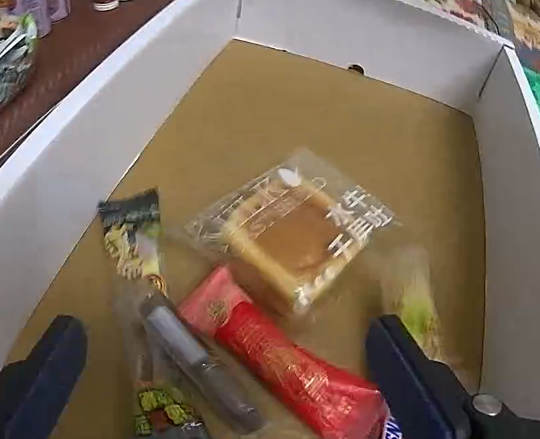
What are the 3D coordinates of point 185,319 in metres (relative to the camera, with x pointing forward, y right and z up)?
(0.236, -0.049, -0.059)

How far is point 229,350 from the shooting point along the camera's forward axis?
0.232 m

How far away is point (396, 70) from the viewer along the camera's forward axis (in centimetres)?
42.4

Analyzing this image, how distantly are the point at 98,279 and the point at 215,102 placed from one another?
0.202 metres

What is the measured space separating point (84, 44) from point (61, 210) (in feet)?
1.436

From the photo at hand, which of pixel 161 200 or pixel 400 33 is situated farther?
pixel 400 33

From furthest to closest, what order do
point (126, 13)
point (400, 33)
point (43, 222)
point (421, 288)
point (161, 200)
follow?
point (126, 13), point (400, 33), point (161, 200), point (421, 288), point (43, 222)

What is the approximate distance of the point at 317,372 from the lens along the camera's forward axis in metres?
0.214

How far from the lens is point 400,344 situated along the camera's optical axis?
0.097 metres

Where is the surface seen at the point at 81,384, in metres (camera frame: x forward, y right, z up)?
(0.212, -0.109, -0.099)

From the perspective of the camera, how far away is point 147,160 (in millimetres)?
321

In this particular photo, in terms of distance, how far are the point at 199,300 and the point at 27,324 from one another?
113 mm

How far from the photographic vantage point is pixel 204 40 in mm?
367

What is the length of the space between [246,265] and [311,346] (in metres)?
0.068

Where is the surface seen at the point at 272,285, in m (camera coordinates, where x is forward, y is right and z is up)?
(0.230, 0.002, -0.037)

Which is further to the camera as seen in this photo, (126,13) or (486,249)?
(126,13)

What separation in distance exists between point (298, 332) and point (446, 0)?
3.180 ft

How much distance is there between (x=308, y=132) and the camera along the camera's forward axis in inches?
14.52

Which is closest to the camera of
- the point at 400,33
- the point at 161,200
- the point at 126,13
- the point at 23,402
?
the point at 23,402

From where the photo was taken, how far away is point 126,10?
620 millimetres

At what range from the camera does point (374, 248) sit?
30.4 centimetres

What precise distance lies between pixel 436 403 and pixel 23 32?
57.3cm

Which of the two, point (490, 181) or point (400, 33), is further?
point (400, 33)
